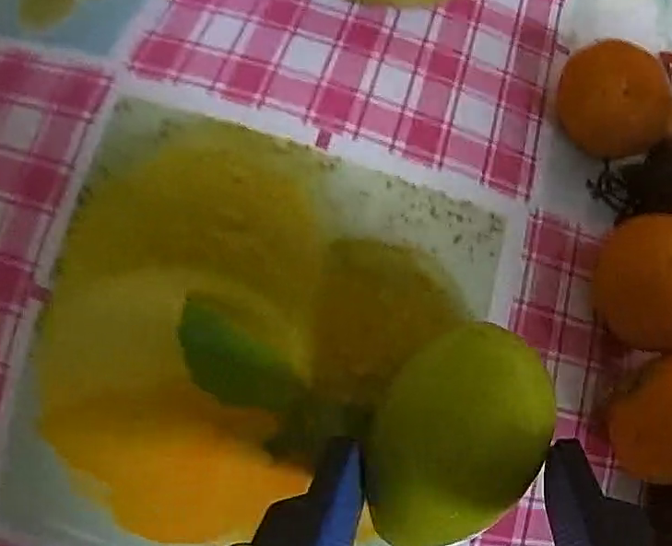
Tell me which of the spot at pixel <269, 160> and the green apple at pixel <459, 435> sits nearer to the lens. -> The green apple at pixel <459, 435>.
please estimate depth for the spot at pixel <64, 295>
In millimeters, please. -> Roughly 129 mm.
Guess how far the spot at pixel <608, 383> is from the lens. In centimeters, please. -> Roughly 14.6 cm.
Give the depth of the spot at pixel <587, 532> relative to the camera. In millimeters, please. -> Roughly 75 mm.
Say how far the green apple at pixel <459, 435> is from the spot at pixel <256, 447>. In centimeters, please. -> Roughly 5.1 cm.
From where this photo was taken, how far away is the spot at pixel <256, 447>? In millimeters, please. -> Roughly 128 mm.
